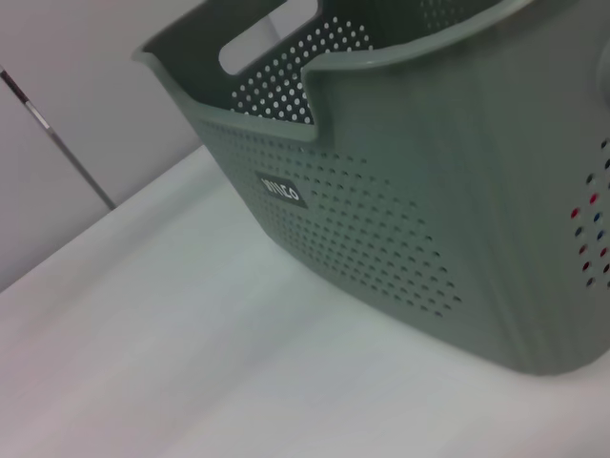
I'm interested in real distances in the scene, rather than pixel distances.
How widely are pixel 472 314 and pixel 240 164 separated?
0.634 ft

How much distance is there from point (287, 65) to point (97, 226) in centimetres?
37.3

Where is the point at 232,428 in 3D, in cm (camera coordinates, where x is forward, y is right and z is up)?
(37.2, -5.0, -12.6)

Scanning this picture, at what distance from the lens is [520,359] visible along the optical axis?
287 mm

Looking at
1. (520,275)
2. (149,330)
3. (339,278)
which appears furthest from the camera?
(149,330)

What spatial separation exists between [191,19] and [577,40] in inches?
13.67

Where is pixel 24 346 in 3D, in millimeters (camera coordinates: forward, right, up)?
(592, -290, -116)

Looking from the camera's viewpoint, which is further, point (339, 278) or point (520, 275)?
point (339, 278)

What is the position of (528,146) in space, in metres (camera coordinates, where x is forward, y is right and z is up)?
(0.206, 0.077, 0.030)

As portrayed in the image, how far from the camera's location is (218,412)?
389 mm

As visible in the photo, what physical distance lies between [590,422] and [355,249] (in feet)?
0.47

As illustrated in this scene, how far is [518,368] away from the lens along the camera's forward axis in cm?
29.7

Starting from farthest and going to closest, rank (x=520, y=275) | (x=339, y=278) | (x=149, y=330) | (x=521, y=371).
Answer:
(x=149, y=330), (x=339, y=278), (x=521, y=371), (x=520, y=275)

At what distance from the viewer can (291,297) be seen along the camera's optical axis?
0.45 metres

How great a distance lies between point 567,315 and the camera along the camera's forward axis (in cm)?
26.0

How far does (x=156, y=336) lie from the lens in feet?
1.62

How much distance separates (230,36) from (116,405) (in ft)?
1.02

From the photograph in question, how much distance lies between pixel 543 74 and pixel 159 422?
339mm

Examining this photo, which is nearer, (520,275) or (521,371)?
(520,275)

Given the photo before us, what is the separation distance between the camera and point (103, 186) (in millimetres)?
785

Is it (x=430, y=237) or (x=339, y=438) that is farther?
(x=339, y=438)

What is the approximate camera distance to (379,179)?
10.05 inches

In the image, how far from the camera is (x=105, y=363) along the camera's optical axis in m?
0.50
